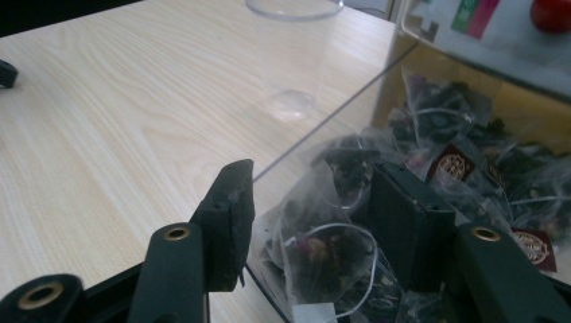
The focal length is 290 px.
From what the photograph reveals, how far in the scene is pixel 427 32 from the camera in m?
0.136

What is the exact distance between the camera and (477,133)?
16.0 centimetres

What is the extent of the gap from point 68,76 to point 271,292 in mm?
336

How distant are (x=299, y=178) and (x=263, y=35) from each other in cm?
12.1

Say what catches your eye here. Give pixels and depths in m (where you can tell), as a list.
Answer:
- empty clear cup (292,54)
- tea bag (317,248): 0.125 m

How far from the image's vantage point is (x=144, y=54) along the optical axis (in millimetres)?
343

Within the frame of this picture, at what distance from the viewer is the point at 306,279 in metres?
0.116

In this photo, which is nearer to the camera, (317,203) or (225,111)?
(317,203)

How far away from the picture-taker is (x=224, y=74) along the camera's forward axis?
1.034ft

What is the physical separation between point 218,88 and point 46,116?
0.523ft

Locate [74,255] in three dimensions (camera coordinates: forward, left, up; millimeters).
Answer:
(179, 130, -58)

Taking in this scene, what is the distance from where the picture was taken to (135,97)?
28.7 cm

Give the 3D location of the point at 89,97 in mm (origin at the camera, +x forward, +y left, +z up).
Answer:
(287, 193, 63)

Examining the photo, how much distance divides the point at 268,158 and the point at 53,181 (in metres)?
0.163

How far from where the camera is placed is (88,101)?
28.3 cm

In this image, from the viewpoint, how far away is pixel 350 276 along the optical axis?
0.122m

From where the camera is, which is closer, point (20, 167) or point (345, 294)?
point (345, 294)

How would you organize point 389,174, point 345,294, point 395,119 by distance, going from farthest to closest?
point 395,119 > point 345,294 > point 389,174
